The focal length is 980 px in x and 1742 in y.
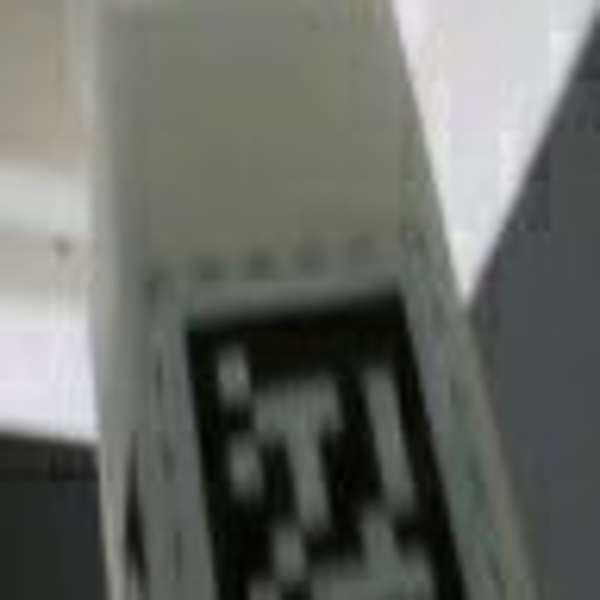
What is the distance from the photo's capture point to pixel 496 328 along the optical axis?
0.200m

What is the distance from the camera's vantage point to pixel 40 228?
0.126 metres

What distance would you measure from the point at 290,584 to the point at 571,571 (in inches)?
7.34

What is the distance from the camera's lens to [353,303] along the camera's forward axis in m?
0.086

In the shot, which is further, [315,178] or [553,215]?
[553,215]

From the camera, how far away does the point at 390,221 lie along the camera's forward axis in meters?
0.090

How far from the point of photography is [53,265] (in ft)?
0.443

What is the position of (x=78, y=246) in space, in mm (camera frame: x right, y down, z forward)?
(-31, -4, 136)

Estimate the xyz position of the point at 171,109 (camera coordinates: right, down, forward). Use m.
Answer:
(-0.012, -0.010, 0.090)

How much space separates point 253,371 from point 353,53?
0.023 m

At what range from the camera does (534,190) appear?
7.16 inches

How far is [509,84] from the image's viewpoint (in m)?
0.126

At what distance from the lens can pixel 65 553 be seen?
0.734ft

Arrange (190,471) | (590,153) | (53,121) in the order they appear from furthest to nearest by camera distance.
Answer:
(590,153), (53,121), (190,471)

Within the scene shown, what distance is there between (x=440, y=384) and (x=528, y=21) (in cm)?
4.5

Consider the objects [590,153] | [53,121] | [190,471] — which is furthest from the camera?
[590,153]

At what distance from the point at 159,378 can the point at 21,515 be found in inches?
5.65

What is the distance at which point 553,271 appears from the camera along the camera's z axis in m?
0.193

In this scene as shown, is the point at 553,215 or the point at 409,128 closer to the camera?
the point at 409,128

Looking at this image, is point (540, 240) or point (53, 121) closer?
point (53, 121)

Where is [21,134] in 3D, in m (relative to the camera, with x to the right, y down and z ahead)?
(-0.035, -0.012, 0.122)

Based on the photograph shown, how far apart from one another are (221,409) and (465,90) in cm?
5.6

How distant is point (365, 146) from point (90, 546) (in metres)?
0.148
